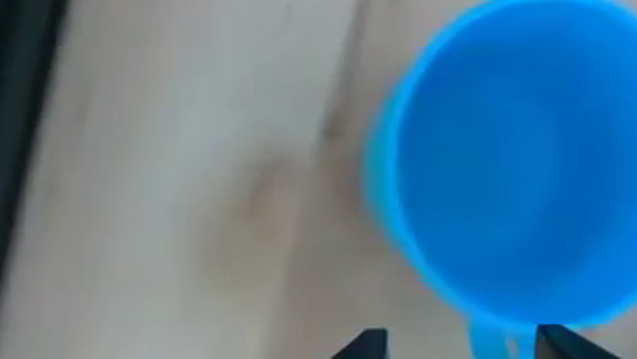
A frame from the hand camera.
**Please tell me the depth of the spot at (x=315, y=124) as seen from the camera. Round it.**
approximately 24 centimeters

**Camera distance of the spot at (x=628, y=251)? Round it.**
approximately 17 centimeters

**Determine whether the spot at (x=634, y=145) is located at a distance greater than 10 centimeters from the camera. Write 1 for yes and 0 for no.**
1

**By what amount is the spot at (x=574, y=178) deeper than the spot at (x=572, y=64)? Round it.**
approximately 3 centimeters

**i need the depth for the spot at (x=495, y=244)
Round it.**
approximately 24 centimeters

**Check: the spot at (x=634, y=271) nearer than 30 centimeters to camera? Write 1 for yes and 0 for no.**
1

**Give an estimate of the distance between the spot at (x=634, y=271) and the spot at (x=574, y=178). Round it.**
approximately 7 centimeters

